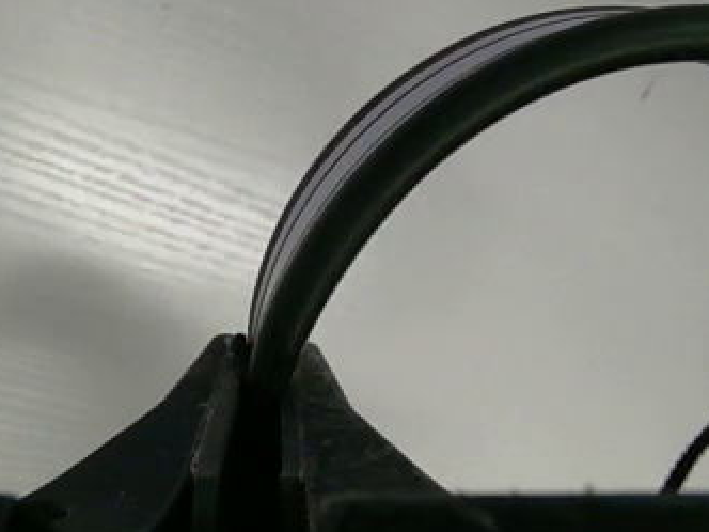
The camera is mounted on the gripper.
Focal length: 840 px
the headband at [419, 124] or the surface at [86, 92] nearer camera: the headband at [419, 124]
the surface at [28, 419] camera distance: 27.1 cm
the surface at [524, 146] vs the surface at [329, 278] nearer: the surface at [329, 278]
